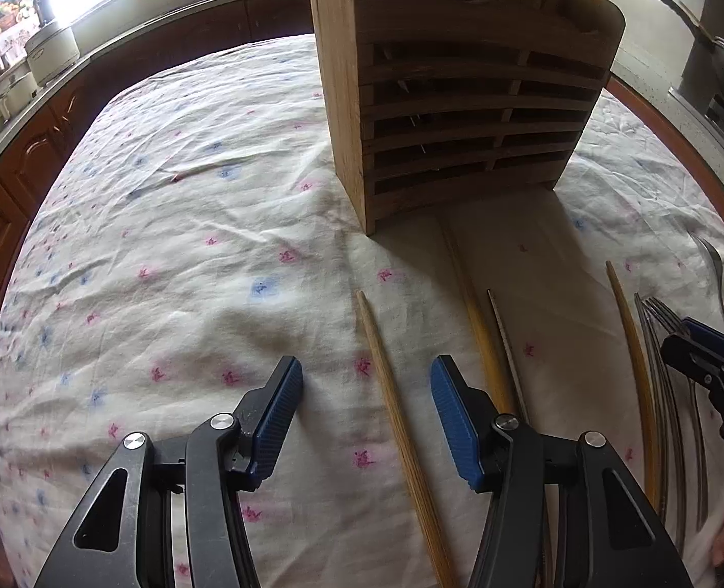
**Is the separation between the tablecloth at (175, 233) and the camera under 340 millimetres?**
yes

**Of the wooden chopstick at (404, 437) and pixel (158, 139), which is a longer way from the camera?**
pixel (158, 139)

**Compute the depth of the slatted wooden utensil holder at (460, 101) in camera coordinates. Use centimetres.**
~10.4 centimetres

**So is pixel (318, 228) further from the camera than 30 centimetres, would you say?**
no

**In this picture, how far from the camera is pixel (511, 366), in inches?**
~4.8 inches

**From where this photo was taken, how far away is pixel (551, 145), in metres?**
~0.141 metres

